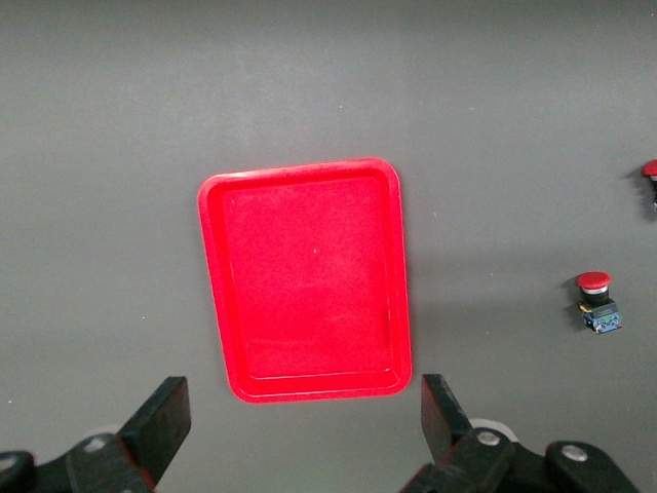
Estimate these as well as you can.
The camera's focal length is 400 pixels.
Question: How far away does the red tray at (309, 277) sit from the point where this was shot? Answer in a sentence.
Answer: The camera is separated from the red tray at (309, 277) by 564 mm.

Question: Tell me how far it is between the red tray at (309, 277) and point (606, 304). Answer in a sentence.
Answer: distance from the red tray at (309, 277) to point (606, 304) is roughly 400 mm

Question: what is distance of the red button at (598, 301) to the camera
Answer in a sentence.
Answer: The red button at (598, 301) sits 526 mm from the camera.

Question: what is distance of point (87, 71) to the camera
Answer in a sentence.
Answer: From where the picture was taken, point (87, 71) is about 521 mm away.

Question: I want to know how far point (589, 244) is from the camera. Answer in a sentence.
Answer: Point (589, 244) sits 536 mm from the camera.

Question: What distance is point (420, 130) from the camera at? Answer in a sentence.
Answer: Relative to the camera, point (420, 130) sits at a depth of 516 mm.

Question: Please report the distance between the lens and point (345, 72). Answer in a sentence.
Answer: Point (345, 72) sits 505 mm from the camera.

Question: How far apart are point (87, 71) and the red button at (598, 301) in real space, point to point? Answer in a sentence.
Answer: From point (87, 71) to the red button at (598, 301) it is 744 mm.

